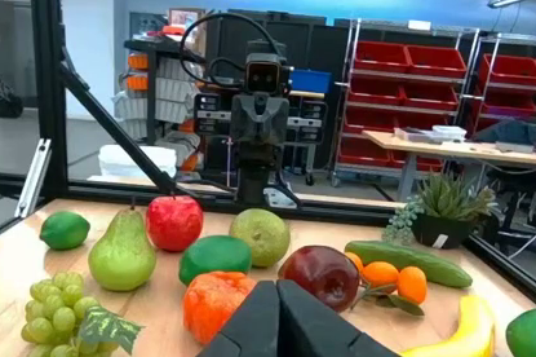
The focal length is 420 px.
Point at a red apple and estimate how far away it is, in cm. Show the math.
Location: (175, 211)
Endpoints: (174, 197), (174, 251)
Apparent size = 251 - 197 = 54 px
Real size ≈ 7.3 cm
Distance from the camera = focal length × real size / apparent size = 420 × 7.3 / 54 = 56.8 cm
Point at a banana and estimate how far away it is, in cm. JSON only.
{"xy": [468, 349], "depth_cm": 35.7}
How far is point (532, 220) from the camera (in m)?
3.141
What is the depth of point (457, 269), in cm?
53.7
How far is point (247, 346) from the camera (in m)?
0.069
